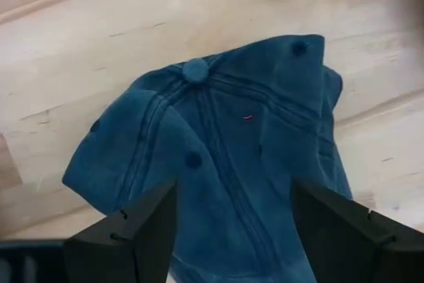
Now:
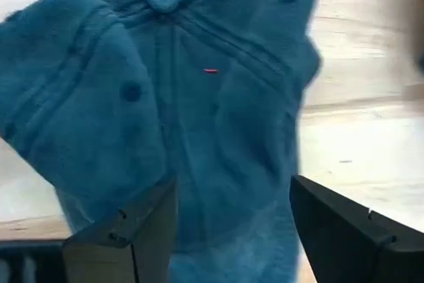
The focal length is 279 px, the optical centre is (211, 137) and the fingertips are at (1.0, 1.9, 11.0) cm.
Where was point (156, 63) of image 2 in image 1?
[202, 123]
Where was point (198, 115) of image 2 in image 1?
[246, 158]
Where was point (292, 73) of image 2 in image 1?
[318, 115]
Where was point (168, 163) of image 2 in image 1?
[235, 207]
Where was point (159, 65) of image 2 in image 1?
[204, 125]
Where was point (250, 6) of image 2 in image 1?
[268, 62]
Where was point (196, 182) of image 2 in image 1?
[260, 217]
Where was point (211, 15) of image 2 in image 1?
[237, 73]
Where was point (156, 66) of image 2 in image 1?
[203, 126]
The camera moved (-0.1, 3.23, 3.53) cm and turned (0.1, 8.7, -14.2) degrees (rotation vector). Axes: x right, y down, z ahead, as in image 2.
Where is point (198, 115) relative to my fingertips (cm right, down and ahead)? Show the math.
In image 1: (246, 158)
Lens distortion: small
With the camera's turn undone = (246, 158) rotated by (-0.1, -8.7, 14.2) degrees = (198, 161)
Shift in y = 161 - 115 = 46 px
Pixels from centre = 161 - 137 = 24 px
Depth = (focal length × move down - pixels from centre × move ahead) / shift = (279 × 3.23 - 24 × 3.53) / 46 = (901.17 - 84.72) / 46 = 816.45 / 46 = 17.7 cm
Right of the camera = (x - centre x) × depth / focal length = (198 - 211) × 17.7 / 279 = -0.8 cm
Down from the camera = (y - centre y) × depth / focal length = (115 - 137) × 17.7 / 279 = -1.4 cm
From the fingertips = (right, down, depth) - fingertips = (-0.8, -1.4, 17.7) - (1.0, 1.9, 11.0) = (-1.8, -3.3, 6.7) cm
Is that point where the fingertips would close? no
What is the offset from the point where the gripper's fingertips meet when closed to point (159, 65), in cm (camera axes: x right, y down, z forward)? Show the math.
In image 1: (204, 125)
Lens distortion: small
With the camera's turn undone = (204, 125) rotated by (-0.1, -8.7, 14.2) degrees = (165, 119)
Shift in y = 119 - 65 = 54 px
Pixels from centre = 119 - 137 = -18 px
Depth = (focal length × move down - pixels from centre × move ahead) / shift = (279 × 3.23 - (-18) × 3.53) / 54 = (901.17 - (-63.54)) / 54 = 964.71 / 54 = 17.9 cm
Right of the camera = (x - centre x) × depth / focal length = (159 - 211) × 17.9 / 279 = -3.3 cm
Down from the camera = (y - centre y) × depth / focal length = (65 - 137) × 17.9 / 279 = -4.6 cm
From the fingertips = (right, down, depth) - fingertips = (-3.3, -4.6, 17.9) - (1.0, 1.9, 11.0) = (-4.3, -6.5, 6.9) cm
Is that point where the fingertips would close? no
